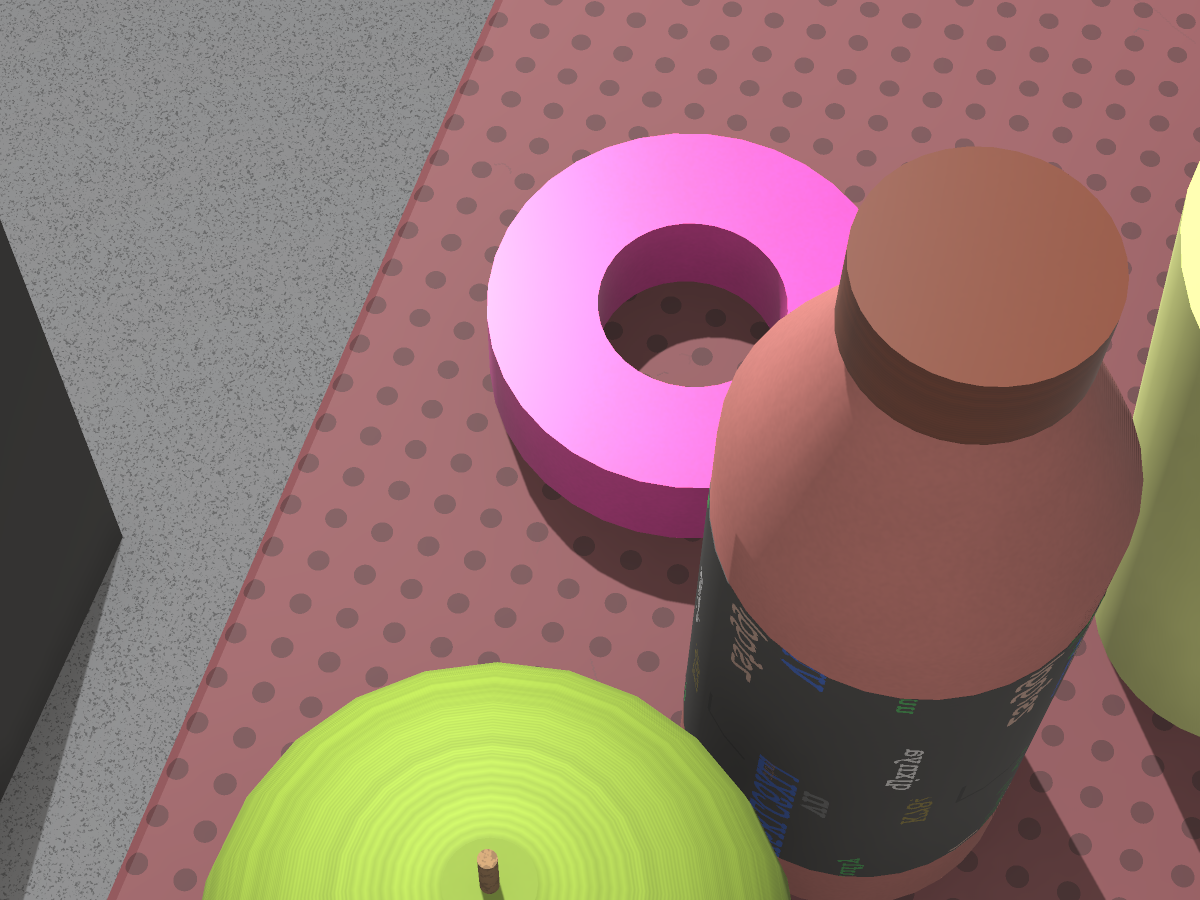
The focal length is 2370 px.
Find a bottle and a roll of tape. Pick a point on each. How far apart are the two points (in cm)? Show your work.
Bottle: at (914, 521), depth ≈ 26.8 cm
Roll of tape: at (623, 251), depth ≈ 40.5 cm
Difference across the image ≈ 5.2 cm
Depth difference = 40.5 − 26.8 = 13.7 cm
Total distance = √(difference across the image² + depth difference²) = √(5.2² + 13.7²) = 14.7 cm
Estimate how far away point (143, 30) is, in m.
1.36
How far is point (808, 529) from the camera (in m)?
0.28
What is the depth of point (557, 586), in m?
0.40
